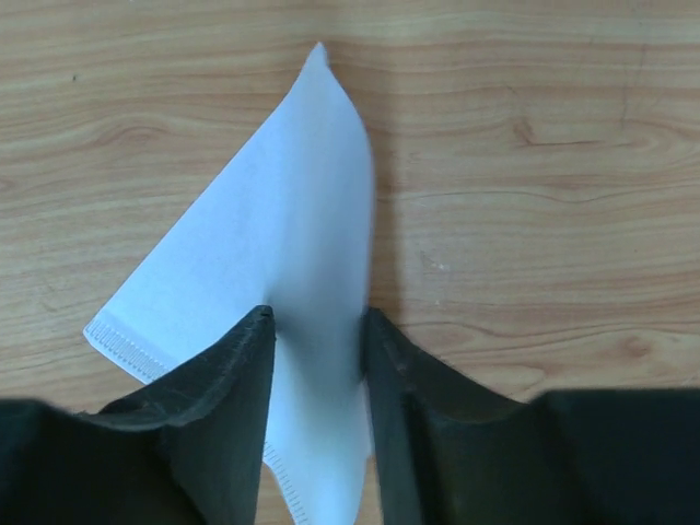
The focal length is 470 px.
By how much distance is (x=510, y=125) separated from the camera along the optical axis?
0.454 ft

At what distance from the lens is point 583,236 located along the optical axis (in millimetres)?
150

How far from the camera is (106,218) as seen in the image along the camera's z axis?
0.139 m

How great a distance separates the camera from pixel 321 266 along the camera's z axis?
0.452 ft

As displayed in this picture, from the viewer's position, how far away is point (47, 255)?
0.141 metres

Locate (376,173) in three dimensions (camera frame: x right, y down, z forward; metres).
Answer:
(0.008, -0.026, 0.140)

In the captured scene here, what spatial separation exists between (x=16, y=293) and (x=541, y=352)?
0.173 meters

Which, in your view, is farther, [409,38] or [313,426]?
[313,426]

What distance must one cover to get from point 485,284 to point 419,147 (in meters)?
0.049

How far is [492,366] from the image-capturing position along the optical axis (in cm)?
16.1

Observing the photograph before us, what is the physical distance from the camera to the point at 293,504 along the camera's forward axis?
6.60 inches

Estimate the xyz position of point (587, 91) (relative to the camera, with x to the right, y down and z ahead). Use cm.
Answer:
(6.8, -4.9, 13.7)

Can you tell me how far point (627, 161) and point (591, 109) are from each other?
0.020m

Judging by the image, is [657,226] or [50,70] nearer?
[50,70]

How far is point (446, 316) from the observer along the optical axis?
155 millimetres

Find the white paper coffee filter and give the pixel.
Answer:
[279, 241]
